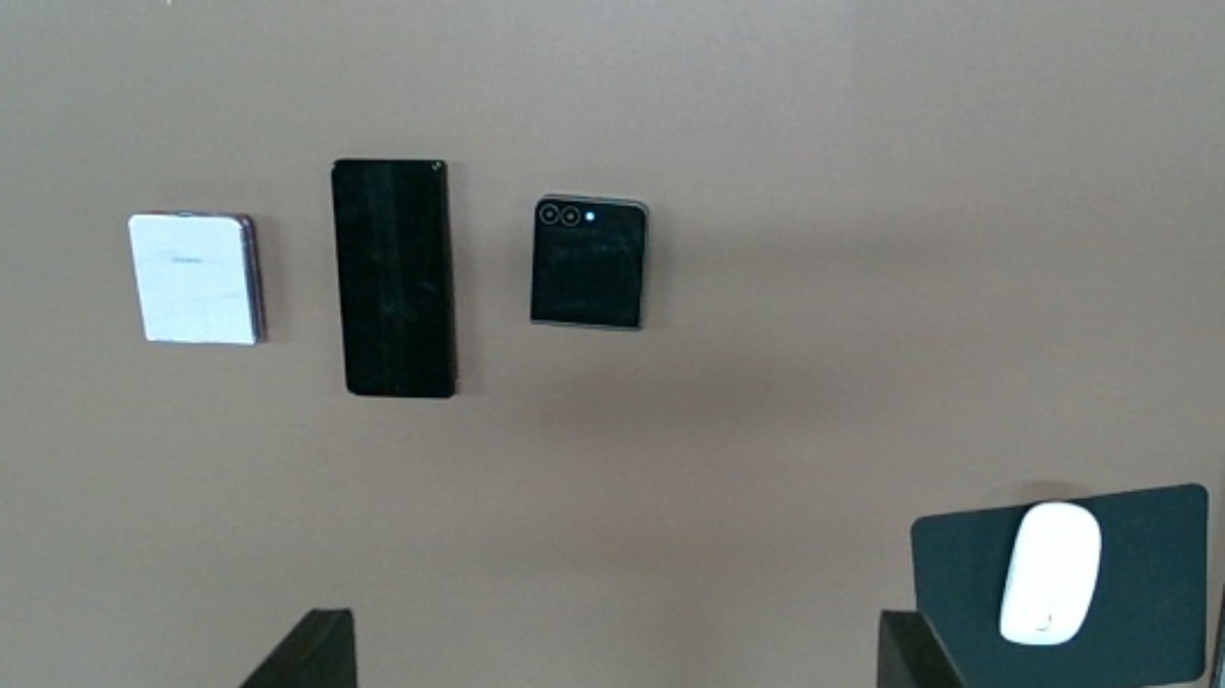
Because of the white mouse, which side of the frame is the safe lane, right or left?

left

Because of the white mouse, which side of the frame is the safe lane, left or right?

left

